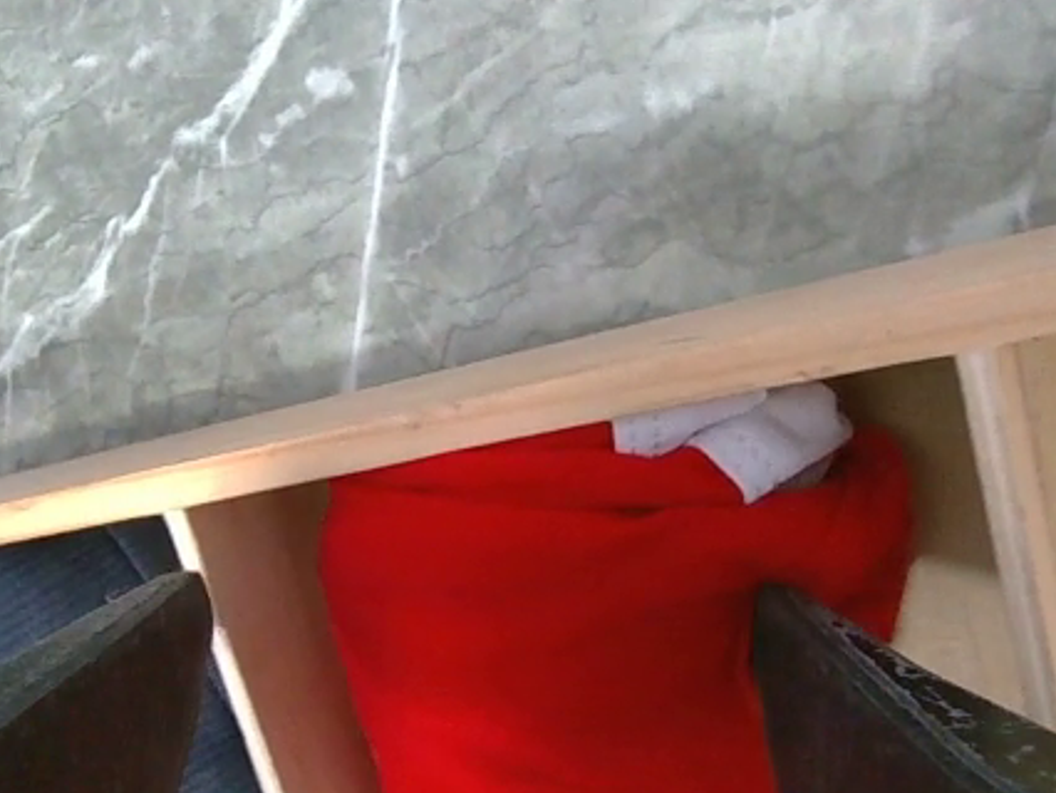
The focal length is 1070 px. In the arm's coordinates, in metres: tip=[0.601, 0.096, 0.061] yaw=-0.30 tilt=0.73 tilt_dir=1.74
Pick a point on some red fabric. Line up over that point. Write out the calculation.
Red fabric: pixel (551, 566)
Going straight down, the gripper lands at: (478, 600)
Gap right in the image ≈ 0.013 m
Gap up in the image ≈ 0.009 m
Image right, in the arm's axes = (cos(yaw), sin(yaw)) = (cos(-0.30), sin(-0.30)) = (0.955, -0.296)
Image up, in the arm's axes = (-sin(yaw), cos(yaw)) = (0.296, 0.955)
Move = gap right × image right + gap up × image up = 0.013 × (0.955, -0.296) + 0.009 × (0.296, 0.955) = (0.015, 0.005) m
New position = tip + move = (0.601, 0.096) + (0.015, 0.005) = (0.616, 0.101) m
Distance to move = √(0.015² + 0.005²) = 0.016 m
Lined up already (within 0.02 m)? 0.016 < 0.02, so yes
